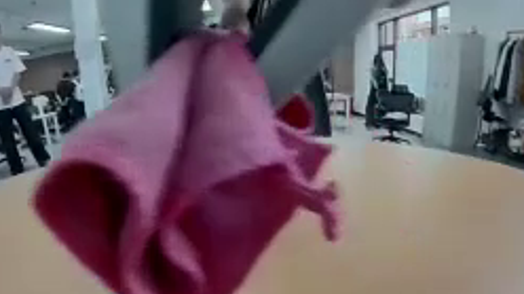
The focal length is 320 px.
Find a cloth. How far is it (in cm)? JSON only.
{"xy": [172, 189], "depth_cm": 8.9}
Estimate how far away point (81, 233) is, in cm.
8.5
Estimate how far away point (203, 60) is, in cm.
10.8
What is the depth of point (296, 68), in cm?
11.6
